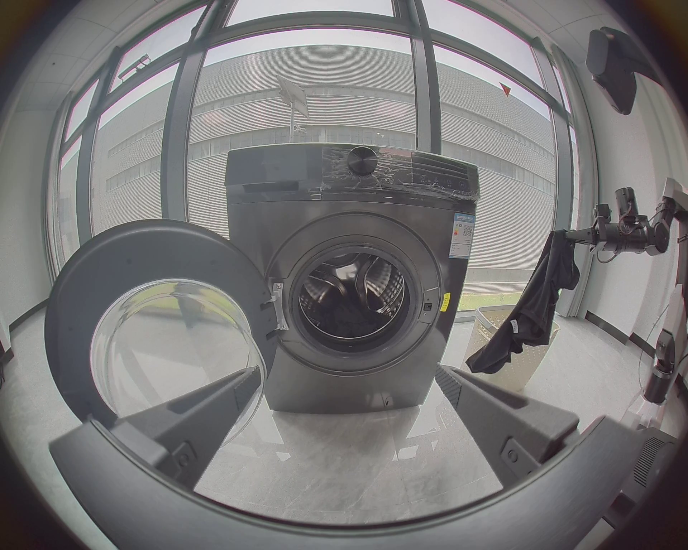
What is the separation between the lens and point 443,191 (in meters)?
0.361

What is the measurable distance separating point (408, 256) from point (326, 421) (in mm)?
637

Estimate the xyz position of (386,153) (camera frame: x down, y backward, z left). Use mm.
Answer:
(-255, -344, -91)

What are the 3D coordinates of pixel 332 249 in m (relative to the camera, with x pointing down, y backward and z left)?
(-0.057, -0.406, 0.024)

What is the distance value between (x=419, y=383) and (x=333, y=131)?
1234mm

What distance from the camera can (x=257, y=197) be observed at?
0.356 metres

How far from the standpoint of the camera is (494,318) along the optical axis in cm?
71.3

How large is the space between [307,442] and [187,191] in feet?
4.757

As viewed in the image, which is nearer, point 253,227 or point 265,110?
point 253,227

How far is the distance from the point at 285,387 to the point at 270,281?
367 mm

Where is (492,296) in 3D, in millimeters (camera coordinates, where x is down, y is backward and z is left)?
(172, -1233, -1193)

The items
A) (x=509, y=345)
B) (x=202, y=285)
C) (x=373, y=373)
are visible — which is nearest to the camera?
(x=202, y=285)

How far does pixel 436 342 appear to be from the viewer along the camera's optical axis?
505 millimetres

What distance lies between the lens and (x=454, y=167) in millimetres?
354

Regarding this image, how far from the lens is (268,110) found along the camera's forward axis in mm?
795

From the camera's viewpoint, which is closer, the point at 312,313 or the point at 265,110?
the point at 312,313

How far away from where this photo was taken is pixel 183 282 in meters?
0.231

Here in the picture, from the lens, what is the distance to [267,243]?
1.284 feet

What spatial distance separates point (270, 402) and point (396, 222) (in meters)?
0.709

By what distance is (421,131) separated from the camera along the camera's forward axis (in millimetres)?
815

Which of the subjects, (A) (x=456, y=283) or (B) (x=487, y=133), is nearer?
(A) (x=456, y=283)

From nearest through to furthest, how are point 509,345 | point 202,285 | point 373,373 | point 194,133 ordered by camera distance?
point 202,285 → point 509,345 → point 373,373 → point 194,133

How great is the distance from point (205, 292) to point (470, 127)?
4.890ft
